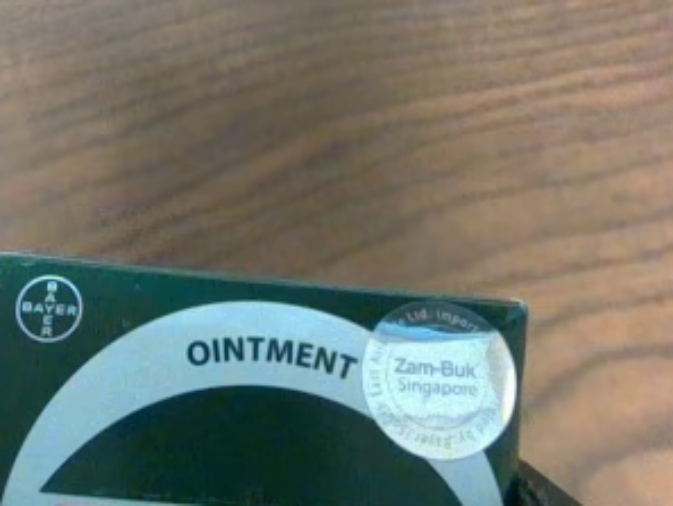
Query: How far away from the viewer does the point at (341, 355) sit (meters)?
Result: The camera is separated from the point at (341, 355) by 0.082m.
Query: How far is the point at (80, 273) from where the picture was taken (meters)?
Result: The estimated depth of the point at (80, 273) from the camera is 0.080m.
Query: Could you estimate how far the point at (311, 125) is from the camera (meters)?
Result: The point at (311, 125) has a depth from the camera of 0.200m.
